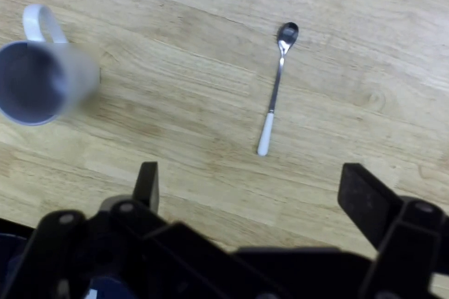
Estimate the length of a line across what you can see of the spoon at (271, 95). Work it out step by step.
Physical size ≈ 17.2 cm
Endpoints: (257, 151), (290, 22)
Apparent size = √((290 - 257)² + (151 - 22)²) = 133 px
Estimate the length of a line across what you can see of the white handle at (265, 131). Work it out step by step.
Physical size ≈ 6.0 cm
Endpoints: (261, 155), (270, 112)
Apparent size = √((270 - 261)² + (155 - 112)²) = 44 px
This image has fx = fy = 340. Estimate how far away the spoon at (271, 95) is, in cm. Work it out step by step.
Distance from the camera = focal length · physical size / apparent size = 340 · 17.2 / 133 = 44.0 cm
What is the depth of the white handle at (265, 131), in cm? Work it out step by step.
Distance from the camera = focal length · physical size / apparent size = 340 · 6.0 / 44 = 46.4 cm
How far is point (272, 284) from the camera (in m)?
0.073
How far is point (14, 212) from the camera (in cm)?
51.5
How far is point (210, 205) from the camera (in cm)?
49.6
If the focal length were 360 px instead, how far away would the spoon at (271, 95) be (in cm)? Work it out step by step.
Distance from the camera = focal length · physical size / apparent size = 360 · 17.2 / 133 = 46.6 cm
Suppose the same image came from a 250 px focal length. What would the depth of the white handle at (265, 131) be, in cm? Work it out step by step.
Distance from the camera = focal length · physical size / apparent size = 250 · 6.0 / 44 = 34.1 cm
